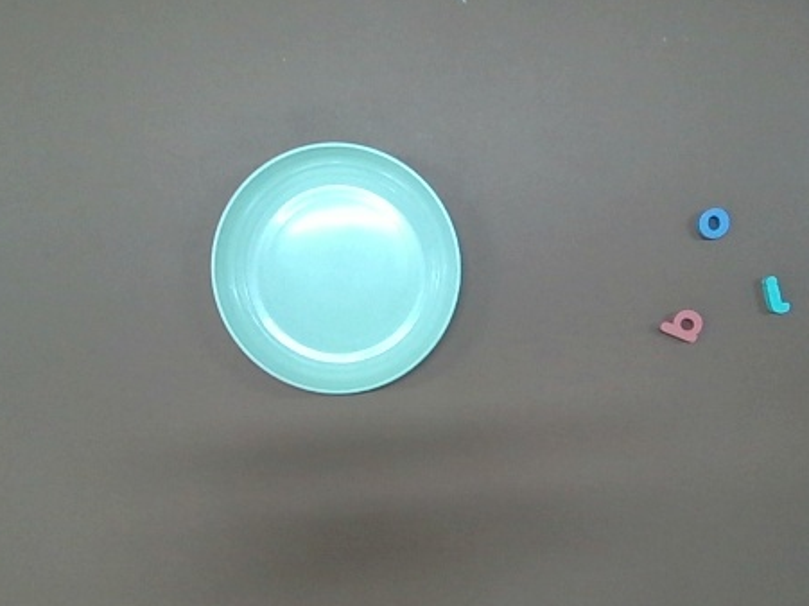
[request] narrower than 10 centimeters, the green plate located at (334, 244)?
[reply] No.
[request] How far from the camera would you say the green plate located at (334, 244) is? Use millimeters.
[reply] 569
